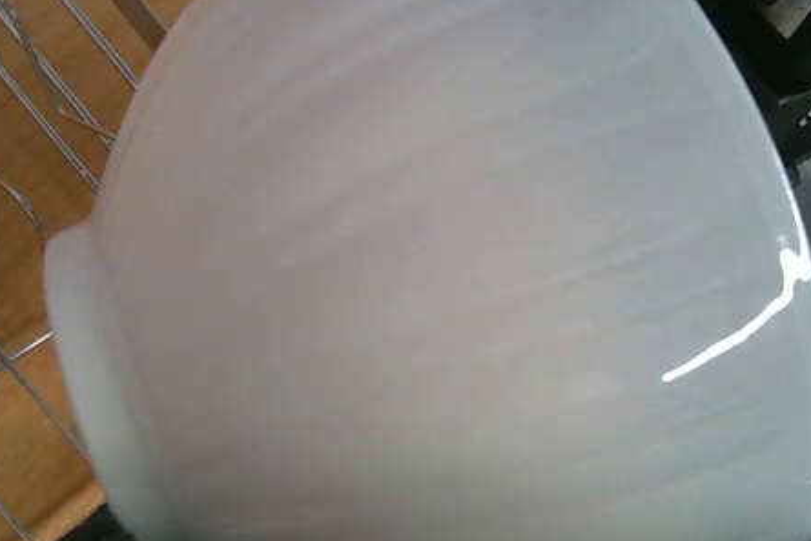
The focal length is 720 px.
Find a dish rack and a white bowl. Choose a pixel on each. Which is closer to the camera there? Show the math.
Dish rack: pixel (6, 179), depth ≈ 30.1 cm
White bowl: pixel (436, 297), depth ≈ 6.0 cm
Depths: 6.0 < 30.1
Answer: white bowl
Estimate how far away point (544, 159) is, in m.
0.06
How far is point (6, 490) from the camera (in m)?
0.26
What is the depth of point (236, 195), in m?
0.07
